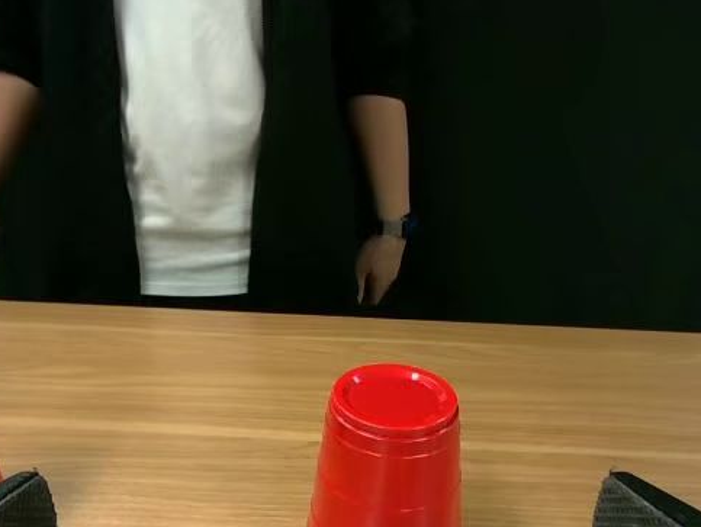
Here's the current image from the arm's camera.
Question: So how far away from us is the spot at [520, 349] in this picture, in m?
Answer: roughly 0.58 meters

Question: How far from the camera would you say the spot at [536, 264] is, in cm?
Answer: roughly 95 centimeters

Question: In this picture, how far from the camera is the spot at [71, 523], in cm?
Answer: roughly 33 centimeters

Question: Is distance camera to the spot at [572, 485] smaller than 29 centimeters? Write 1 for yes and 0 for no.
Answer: 0

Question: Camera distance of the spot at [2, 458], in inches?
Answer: roughly 15 inches

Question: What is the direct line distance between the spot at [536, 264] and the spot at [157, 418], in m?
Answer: roughly 0.70 meters

